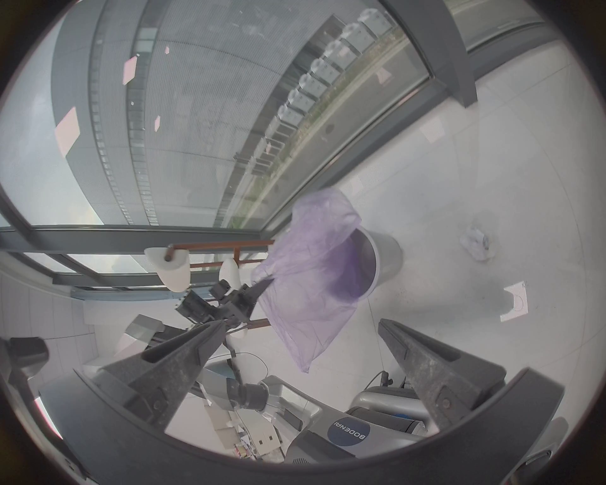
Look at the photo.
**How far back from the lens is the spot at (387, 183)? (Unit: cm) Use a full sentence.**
The depth of the spot at (387, 183) is 55.1 centimetres.

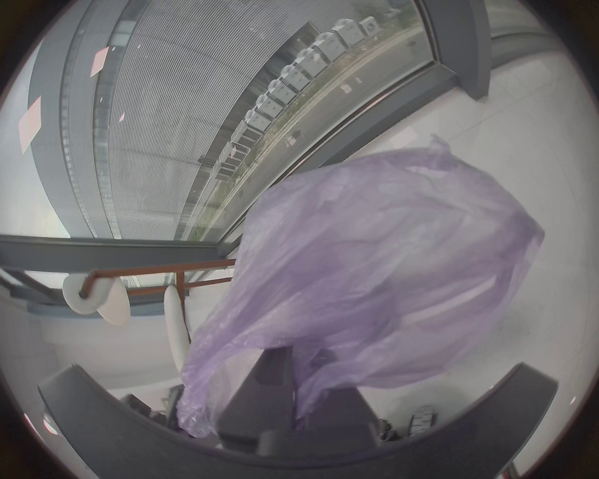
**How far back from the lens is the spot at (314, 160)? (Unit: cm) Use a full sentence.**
The depth of the spot at (314, 160) is 51.5 centimetres.

